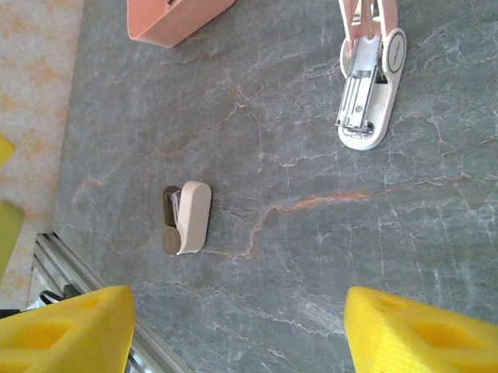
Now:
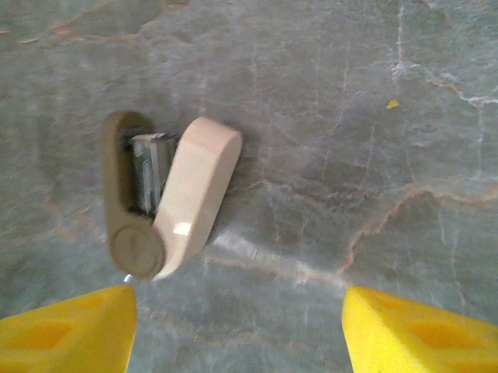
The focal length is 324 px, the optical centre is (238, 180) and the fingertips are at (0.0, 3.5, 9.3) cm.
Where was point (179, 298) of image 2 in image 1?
[192, 274]
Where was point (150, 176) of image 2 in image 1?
[175, 209]
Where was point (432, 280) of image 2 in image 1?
[280, 251]
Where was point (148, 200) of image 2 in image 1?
[175, 220]
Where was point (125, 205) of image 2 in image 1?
[167, 223]
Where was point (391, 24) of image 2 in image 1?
[257, 138]
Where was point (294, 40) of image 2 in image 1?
[229, 147]
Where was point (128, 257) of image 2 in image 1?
[167, 244]
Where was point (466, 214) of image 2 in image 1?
[288, 216]
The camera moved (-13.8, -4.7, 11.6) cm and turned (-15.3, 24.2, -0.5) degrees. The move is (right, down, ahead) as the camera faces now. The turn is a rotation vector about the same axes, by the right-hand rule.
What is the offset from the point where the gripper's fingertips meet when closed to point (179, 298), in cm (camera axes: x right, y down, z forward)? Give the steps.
Same point in image 1: (192, 274)
Lens distortion: small
Without the rotation = (192, 274) rotated by (15.3, -24.2, 0.5) degrees = (38, 190)
Disparity in x = 38 - 179 = -141 px
Pixels from centre = 38 - 238 = -200 px
Depth = (focal length · move right - pixels from centre · move ahead) / disparity = (324 · (-13.8) - (-200) · 11.6) / (-141) = (-4471.2 - (-2320)) / (-141) = -2151.2 / (-141) = 15.3 cm
Right of the camera = (x - centre x) · depth / focal length = (179 - 238) · 15.3 / 324 = -2.8 cm
Down from the camera = (y - centre y) · depth / focal length = (298 - 180) · 15.3 / 324 = 5.6 cm
Offset = (right, down, depth) - fingertips = (-2.8, 5.6, 15.3) - (0.0, 3.5, 9.3) = (-2.8, 2.1, 6.0) cm
Is that point where the fingertips would close? no
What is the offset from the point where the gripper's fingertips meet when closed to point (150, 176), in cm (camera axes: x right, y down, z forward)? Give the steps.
Same point in image 1: (175, 209)
Lens distortion: small
Without the rotation = (175, 209) rotated by (15.3, -24.2, 0.5) degrees = (6, 116)
Disparity in x = 6 - 150 = -144 px
Pixels from centre = 6 - 238 = -232 px
Depth = (focal length · move right - pixels from centre · move ahead) / disparity = (324 · (-13.8) - (-232) · 11.6) / (-144) = (-4471.2 - (-2691.2)) / (-144) = -1780 / (-144) = 12.4 cm
Right of the camera = (x - centre x) · depth / focal length = (150 - 238) · 12.4 / 324 = -3.4 cm
Down from the camera = (y - centre y) · depth / focal length = (176 - 180) · 12.4 / 324 = -0.2 cm
Offset = (right, down, depth) - fingertips = (-3.4, -0.2, 12.4) - (0.0, 3.5, 9.3) = (-3.4, -3.7, 3.1) cm
Is that point where the fingertips would close? no
